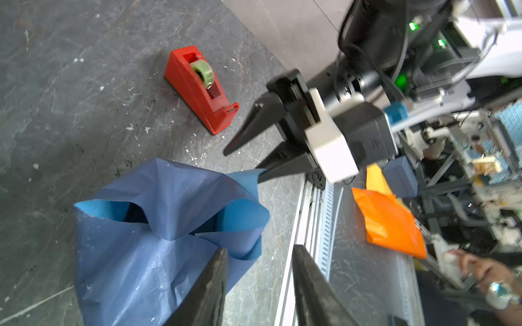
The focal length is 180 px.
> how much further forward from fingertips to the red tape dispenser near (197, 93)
11.6 inches along the approach axis.
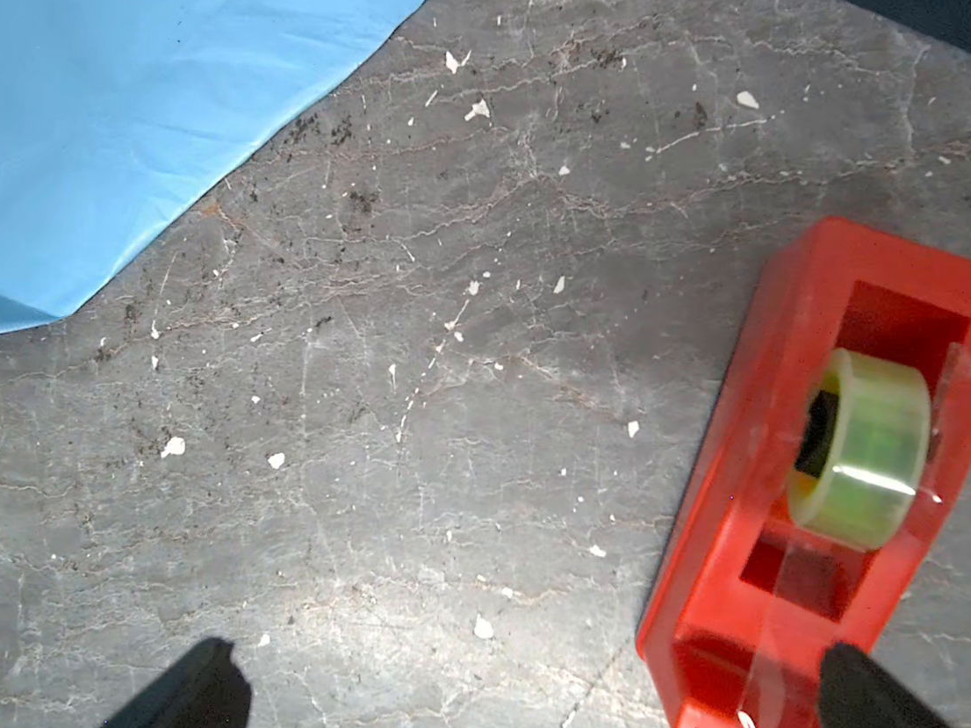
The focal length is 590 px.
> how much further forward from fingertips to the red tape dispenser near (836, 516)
2.2 inches along the approach axis.
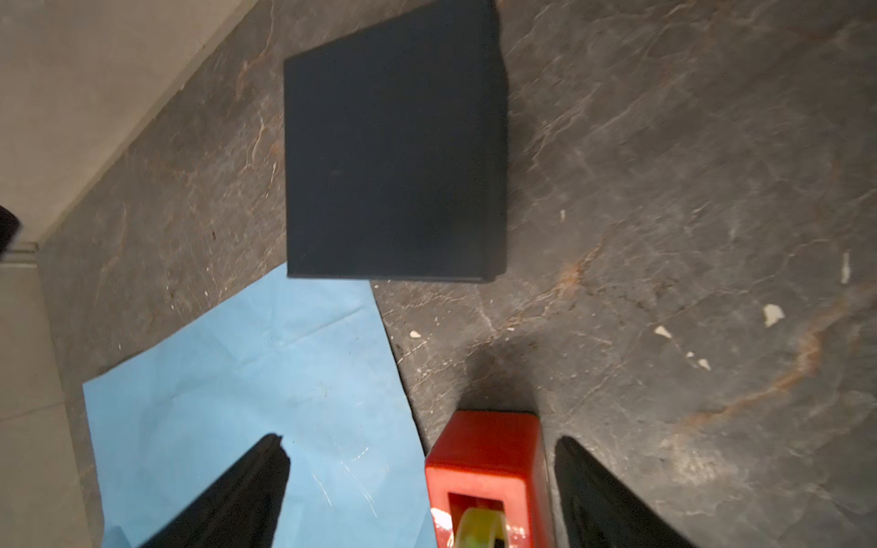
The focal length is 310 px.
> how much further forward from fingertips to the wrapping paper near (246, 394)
7.1 inches along the approach axis.
